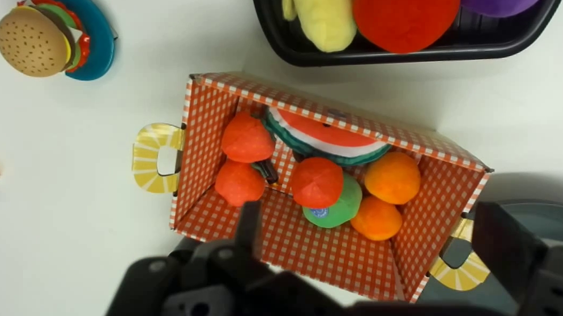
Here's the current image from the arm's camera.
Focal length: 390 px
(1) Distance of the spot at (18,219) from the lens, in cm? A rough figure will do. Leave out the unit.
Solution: 60
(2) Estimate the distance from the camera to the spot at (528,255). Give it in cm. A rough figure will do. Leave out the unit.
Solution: 12
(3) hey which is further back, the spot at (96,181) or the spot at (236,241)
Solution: spot at (96,181)
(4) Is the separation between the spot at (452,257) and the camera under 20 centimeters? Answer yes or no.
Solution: No
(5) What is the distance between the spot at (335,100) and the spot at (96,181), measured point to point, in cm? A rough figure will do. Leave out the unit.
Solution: 34
